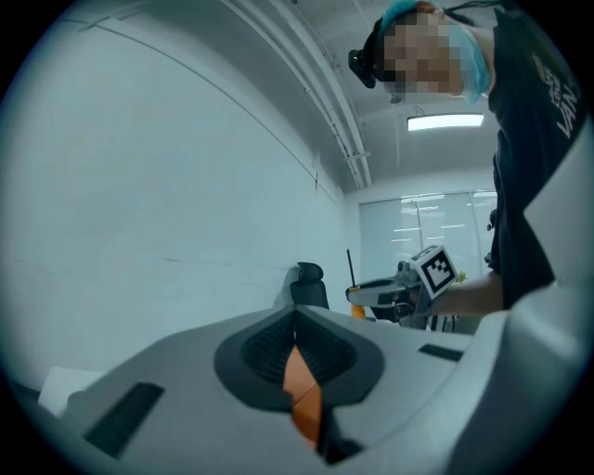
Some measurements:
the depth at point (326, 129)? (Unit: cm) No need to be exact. 224 centimeters or so.
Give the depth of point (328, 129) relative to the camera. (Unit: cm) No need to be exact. About 224 centimeters.
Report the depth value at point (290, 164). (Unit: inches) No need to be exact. I'd say 49 inches.
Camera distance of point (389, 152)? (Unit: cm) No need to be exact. Approximately 237 centimeters.
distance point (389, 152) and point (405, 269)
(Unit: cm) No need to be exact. Roughly 334 centimeters in a straight line.
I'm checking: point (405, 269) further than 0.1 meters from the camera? yes
